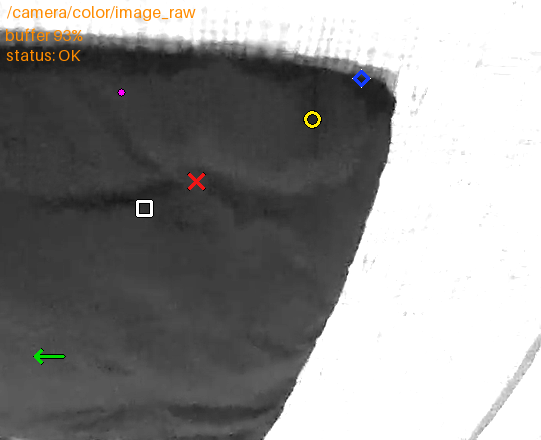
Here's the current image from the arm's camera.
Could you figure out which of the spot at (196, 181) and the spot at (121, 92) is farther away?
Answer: The spot at (196, 181).
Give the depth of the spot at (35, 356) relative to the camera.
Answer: 34.0 centimetres.
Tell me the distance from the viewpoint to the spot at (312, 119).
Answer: 29.1 centimetres.
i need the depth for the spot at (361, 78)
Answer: 29.4 centimetres.
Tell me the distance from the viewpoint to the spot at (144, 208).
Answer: 29.5 centimetres.
